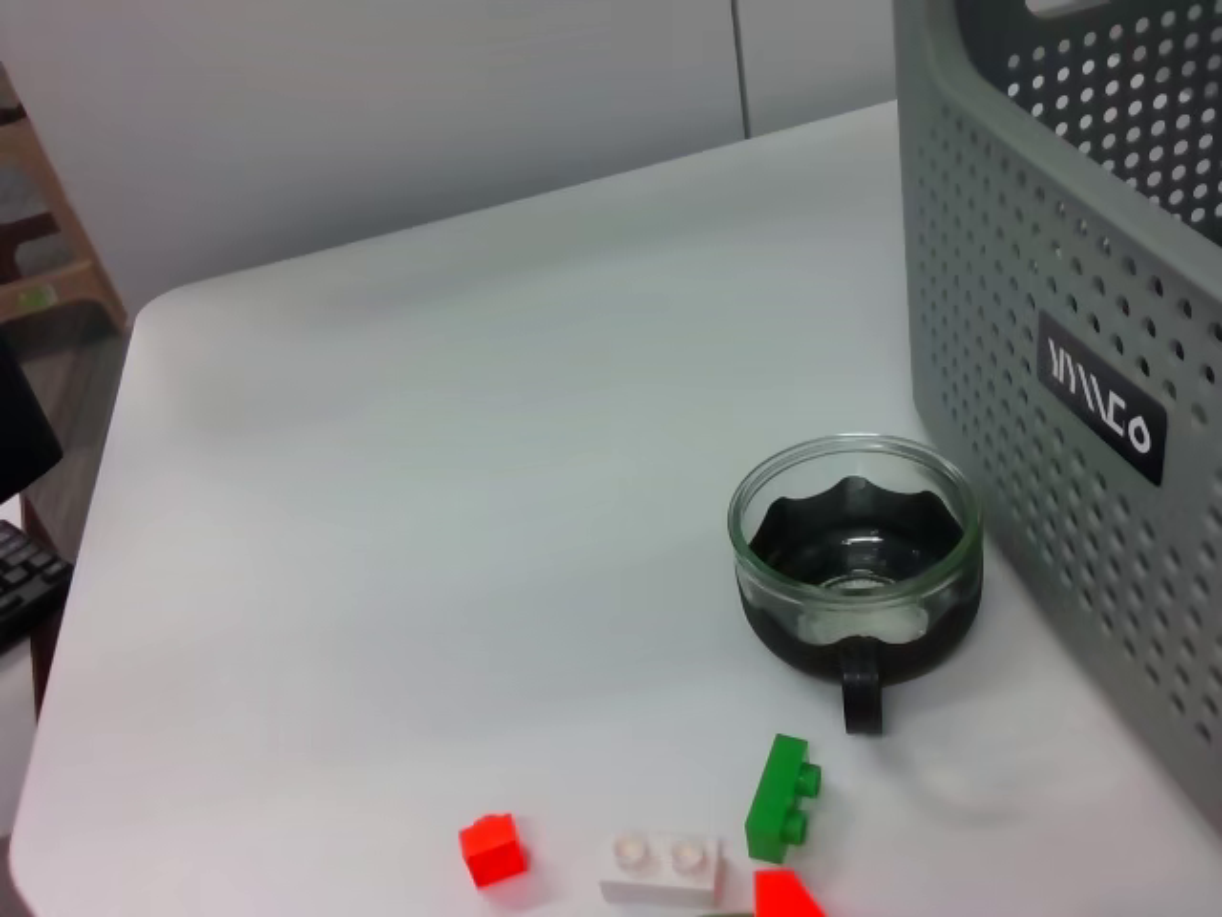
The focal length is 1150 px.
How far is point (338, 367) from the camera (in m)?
0.561
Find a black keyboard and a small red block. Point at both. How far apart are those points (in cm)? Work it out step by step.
Black keyboard: at (35, 577), depth ≈ 77.1 cm
Small red block: at (493, 854), depth ≈ 31.8 cm
Offset across the image ≈ 35.4 cm
Depth offset = 77.1 - 31.8 = 45.3 cm
Straight-line distance = √(offset across the image² + depth offset²) = √(35.4² + 45.3²) = 57.5 cm
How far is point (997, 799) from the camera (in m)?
0.316
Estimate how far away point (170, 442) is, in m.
0.536
